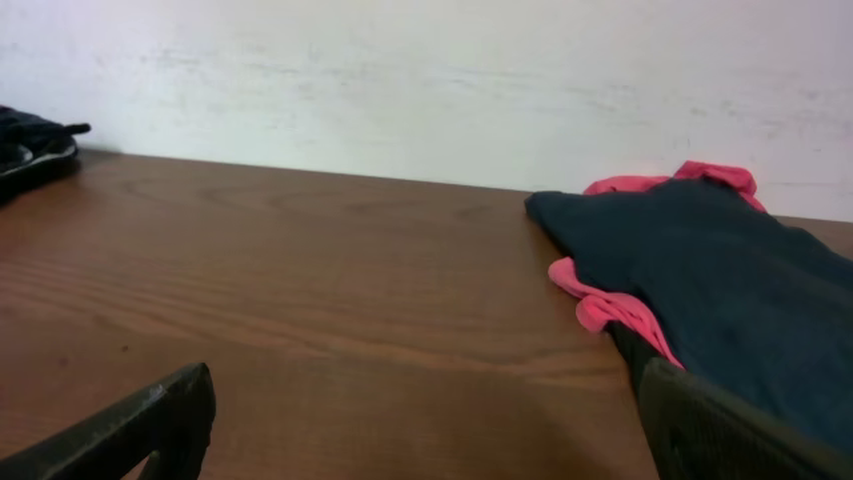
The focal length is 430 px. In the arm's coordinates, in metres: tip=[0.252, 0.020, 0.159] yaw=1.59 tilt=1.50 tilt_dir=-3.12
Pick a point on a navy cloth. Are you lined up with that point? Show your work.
Navy cloth: pixel (741, 284)
Where the gripper would land if it went straight down: below the picture
Gap right in the picture ≈ 0.265 m
Gap up in the picture ≈ 0.227 m
Picture right, in the arm's axes = (cos(yaw), sin(yaw)) = (cos(1.59), sin(1.59)) = (-0.019, 1.000)
Picture up, in the arm's axes = (-sin(yaw), cos(yaw)) = (-1.000, -0.019)
Move = gap right * picture right + gap up * picture up = 0.265 * (-0.019, 1.000) + 0.227 * (-1.000, -0.019) = (-0.232, 0.261) m
Target = tip + move = (0.252, 0.020) + (-0.232, 0.261) = (0.020, 0.281) m
Distance to move = sqrt((-0.232)^2 + 0.261^2) = 0.349 m
Lined up (within 0.02 m)? 0.349 >= 0.02, so no
